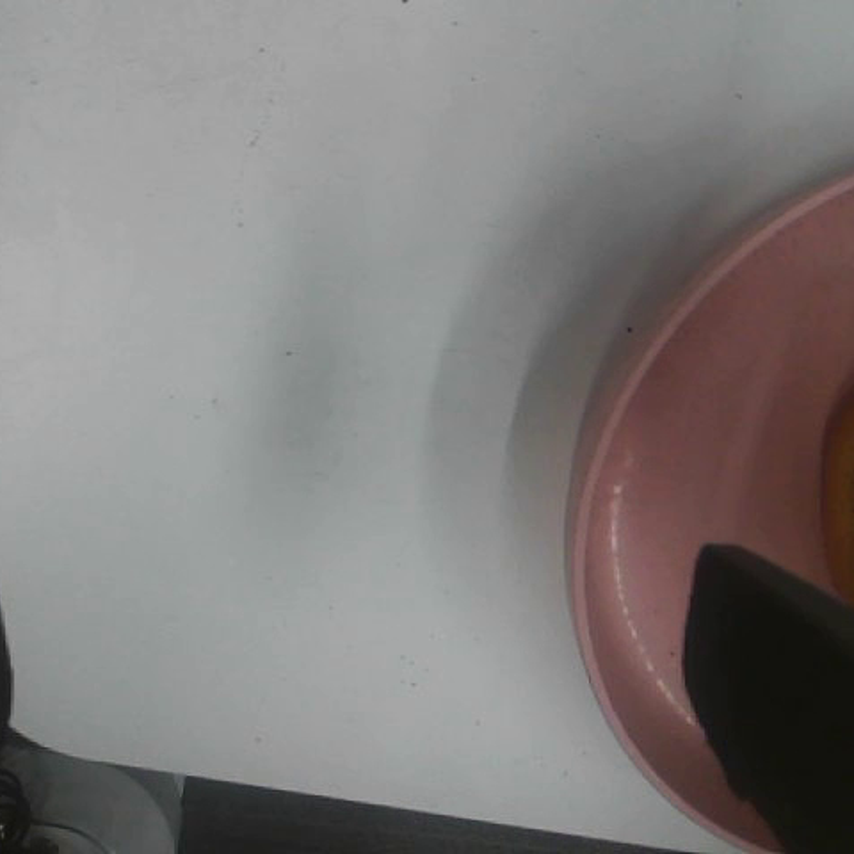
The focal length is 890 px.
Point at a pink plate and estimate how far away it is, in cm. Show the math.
Pixel: (650, 536)
Opposite edges: (581, 444), (823, 506)
Size in pixels = √((823 − 581)² + (506 − 444)²) = 250 px
Real size ≈ 7.4 cm
Depth = focal length × real size / size in pixels = 890 × 7.4 / 250 = 26.3 cm
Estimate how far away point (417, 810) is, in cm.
27.3
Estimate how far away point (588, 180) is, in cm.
24.4
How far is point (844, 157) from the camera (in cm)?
24.8
